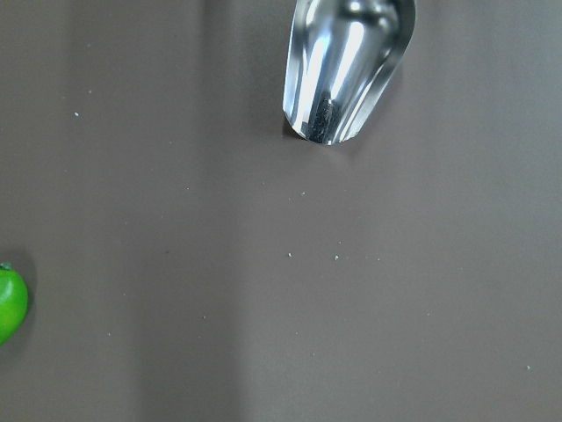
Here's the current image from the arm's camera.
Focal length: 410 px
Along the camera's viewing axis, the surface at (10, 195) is 36 centimetres out.
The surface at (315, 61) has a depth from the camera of 34 centimetres.
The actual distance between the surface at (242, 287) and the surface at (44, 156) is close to 21 centimetres.
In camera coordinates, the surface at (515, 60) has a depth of 36 centimetres.
